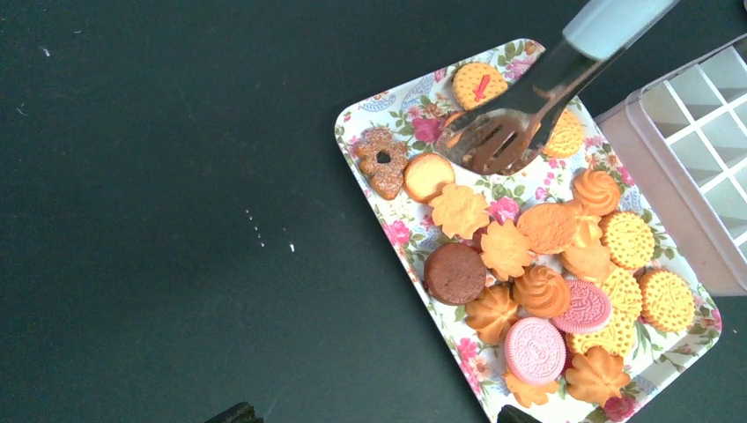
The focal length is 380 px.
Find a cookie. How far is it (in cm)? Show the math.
Pixel: (546, 292)
Edge pixels: (525, 310), (560, 275)
Size in pixels = sqrt((560 - 525)^2 + (310 - 275)^2) = 49 px
Actual size: about 3.6 cm
Depth = focal length * actual size / size in pixels = 380 * 3.6 / 49 = 27.9 cm
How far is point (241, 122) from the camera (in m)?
0.288
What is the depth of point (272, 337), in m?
0.255
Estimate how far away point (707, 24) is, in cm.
41.1
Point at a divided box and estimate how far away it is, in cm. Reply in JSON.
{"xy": [706, 132], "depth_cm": 32.3}
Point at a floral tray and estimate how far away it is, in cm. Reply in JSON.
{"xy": [370, 109], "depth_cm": 29.9}
